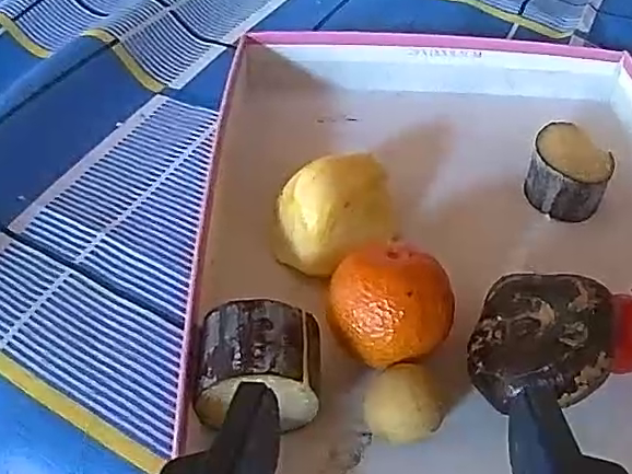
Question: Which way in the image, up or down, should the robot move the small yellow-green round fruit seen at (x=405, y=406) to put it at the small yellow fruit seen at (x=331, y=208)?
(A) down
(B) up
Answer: B

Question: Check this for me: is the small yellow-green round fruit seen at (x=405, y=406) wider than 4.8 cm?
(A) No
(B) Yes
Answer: A

